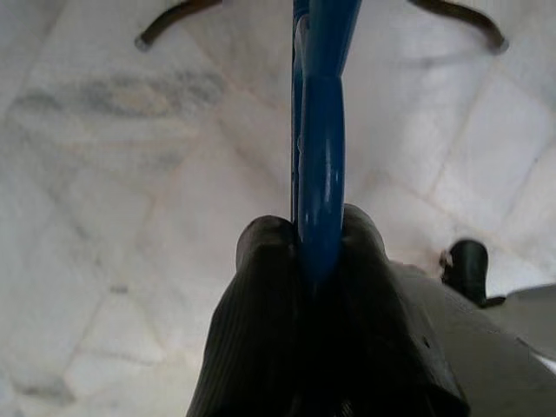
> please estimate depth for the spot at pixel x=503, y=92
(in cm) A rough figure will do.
62
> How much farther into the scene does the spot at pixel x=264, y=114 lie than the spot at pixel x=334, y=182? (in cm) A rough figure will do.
56
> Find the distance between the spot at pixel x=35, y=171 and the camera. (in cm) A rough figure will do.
65
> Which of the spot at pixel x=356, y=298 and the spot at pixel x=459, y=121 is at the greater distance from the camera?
spot at pixel x=459, y=121
